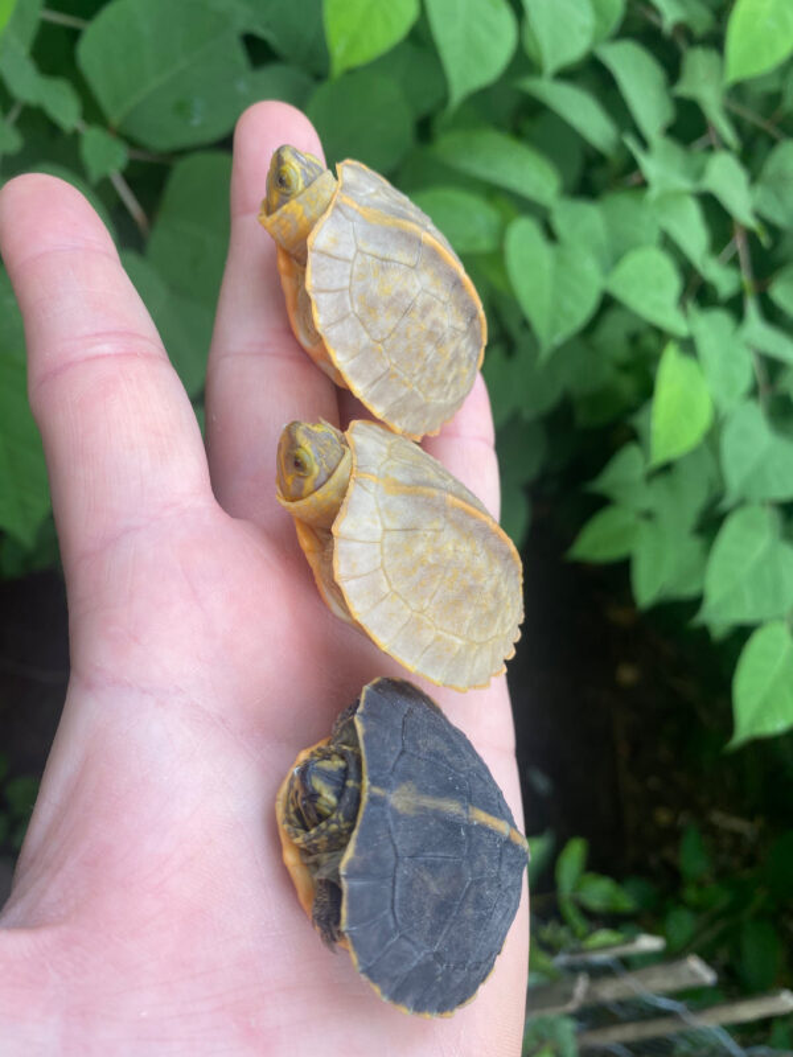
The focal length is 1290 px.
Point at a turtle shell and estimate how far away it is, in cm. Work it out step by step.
Pixel: (424, 856)
Opposite edges: (406, 682), (438, 1015)
Span in the image = √((438 - 406)² + (1015 - 682)²) = 335 px
Actual span ≈ 4.1 cm
Distance from the camera = focal length · actual span / span in the image = 1290 · 4.1 / 335 = 15.8 cm
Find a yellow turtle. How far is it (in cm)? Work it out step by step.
Pixel: (373, 290)
Opposite edges: (283, 147), (450, 416)
Span in the image = √((450 - 283)² + (416 - 147)²) = 317 px
Actual span ≈ 4.6 cm
Distance from the camera = focal length · actual span / span in the image = 1290 · 4.6 / 317 = 18.7 cm
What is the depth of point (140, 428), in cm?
16.0
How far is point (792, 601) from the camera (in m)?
0.194
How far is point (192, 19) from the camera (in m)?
0.171
